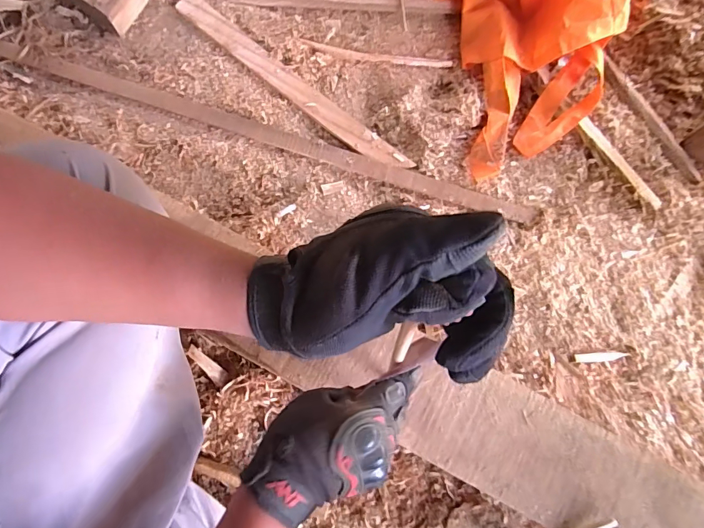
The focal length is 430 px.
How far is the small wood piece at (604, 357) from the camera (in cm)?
55.5
